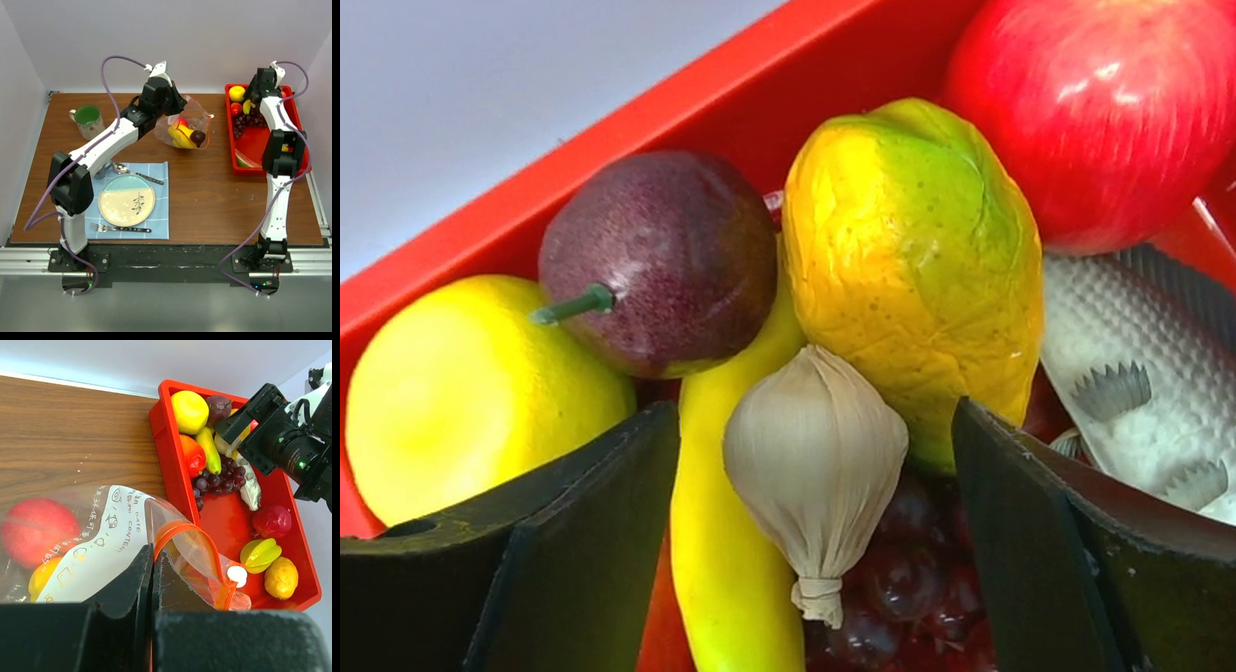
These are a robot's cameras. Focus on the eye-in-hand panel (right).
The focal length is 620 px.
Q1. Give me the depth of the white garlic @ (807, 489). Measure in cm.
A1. 12.9

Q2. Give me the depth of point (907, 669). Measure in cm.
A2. 15.9

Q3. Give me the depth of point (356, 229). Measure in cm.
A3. 22.8

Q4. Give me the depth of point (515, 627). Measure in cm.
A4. 7.0

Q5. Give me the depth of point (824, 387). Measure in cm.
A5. 13.2

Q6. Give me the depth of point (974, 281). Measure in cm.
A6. 13.1

